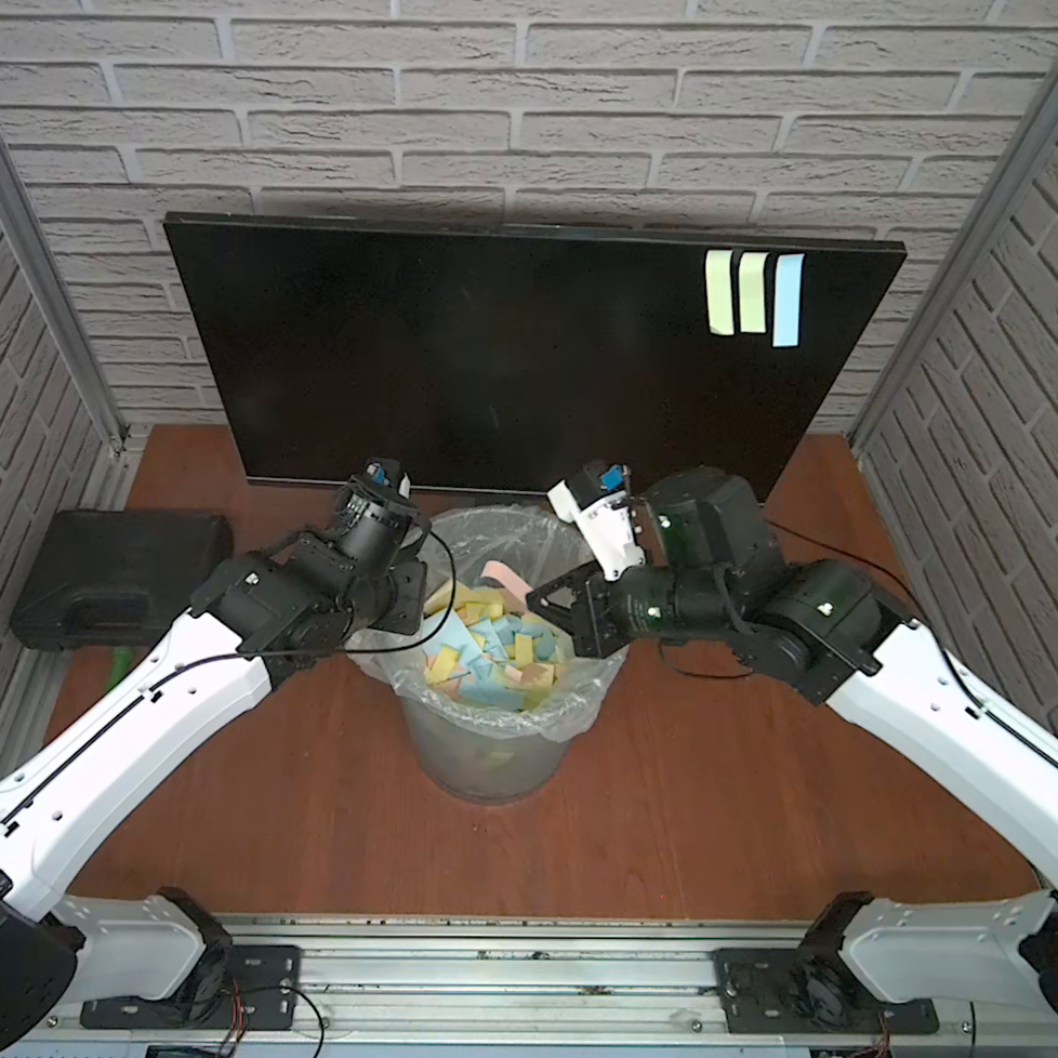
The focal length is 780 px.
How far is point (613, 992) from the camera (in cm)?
77.0
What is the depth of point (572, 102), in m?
0.88
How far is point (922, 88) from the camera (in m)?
0.87
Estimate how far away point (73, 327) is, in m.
1.09
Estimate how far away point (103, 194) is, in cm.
96.0
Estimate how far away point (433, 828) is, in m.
0.86
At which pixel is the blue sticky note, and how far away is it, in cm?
(789, 266), 64.6 cm
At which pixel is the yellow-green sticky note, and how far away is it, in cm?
(752, 265), 65.1 cm
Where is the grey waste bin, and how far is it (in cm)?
(466, 762), 77.0 cm
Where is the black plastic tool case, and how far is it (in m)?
(86, 587), 0.959 m
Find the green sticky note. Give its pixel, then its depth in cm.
(718, 262), 64.9 cm
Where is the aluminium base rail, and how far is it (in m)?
(750, 1004), 0.745 m
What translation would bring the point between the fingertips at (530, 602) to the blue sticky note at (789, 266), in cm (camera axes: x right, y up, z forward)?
20.7, 28.3, -5.6
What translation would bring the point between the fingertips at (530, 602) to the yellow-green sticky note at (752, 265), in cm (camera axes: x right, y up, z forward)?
17.9, 28.6, -5.0
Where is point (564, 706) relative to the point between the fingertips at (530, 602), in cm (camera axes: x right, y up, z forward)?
2.3, -8.3, -4.5
